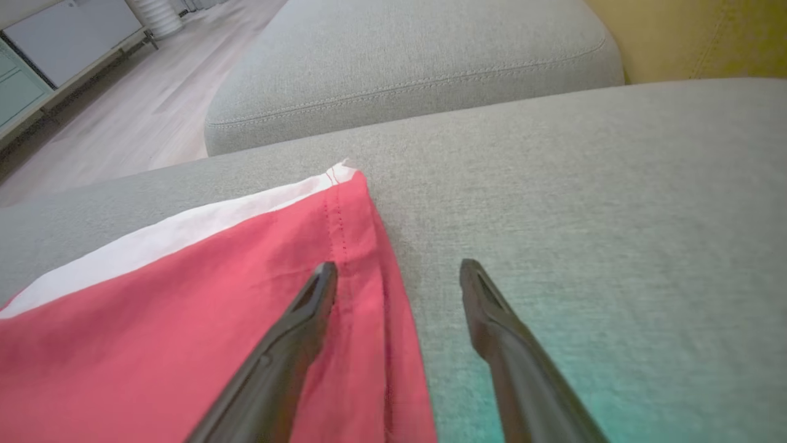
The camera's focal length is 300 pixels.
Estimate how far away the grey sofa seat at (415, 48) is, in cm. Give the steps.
True size ≈ 49.1 cm
Endpoints: (224, 82), (597, 17)
Apparent size = √((597 − 224)² + (82 − 17)²) = 379 px
Depth = focal length × true size ÷ apparent size = 300 × 49.1 ÷ 379 = 38.9 cm
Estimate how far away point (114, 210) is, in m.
0.23
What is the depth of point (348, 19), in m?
0.42
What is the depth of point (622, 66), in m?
0.34
